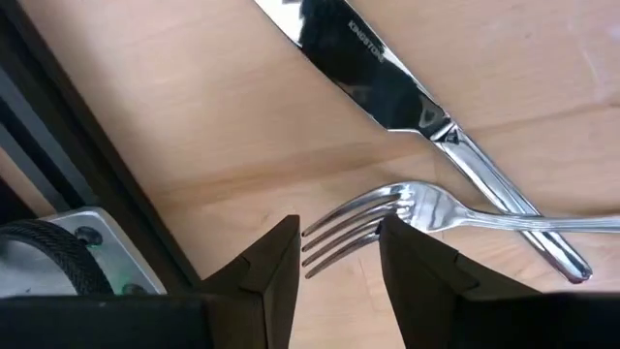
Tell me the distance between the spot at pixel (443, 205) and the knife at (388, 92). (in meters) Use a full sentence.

Measured point to point, the spot at pixel (443, 205) and the knife at (388, 92) are 0.054 m apart.

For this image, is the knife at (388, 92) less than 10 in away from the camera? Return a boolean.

True

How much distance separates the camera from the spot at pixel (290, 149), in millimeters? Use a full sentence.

The distance from the camera to the spot at pixel (290, 149) is 121 mm.

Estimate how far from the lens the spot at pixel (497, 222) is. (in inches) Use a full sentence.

The distance from the camera to the spot at pixel (497, 222) is 5.3 in.

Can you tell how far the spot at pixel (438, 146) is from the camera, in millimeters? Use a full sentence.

The camera sees the spot at pixel (438, 146) at a depth of 118 mm.

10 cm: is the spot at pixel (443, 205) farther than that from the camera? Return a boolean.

True

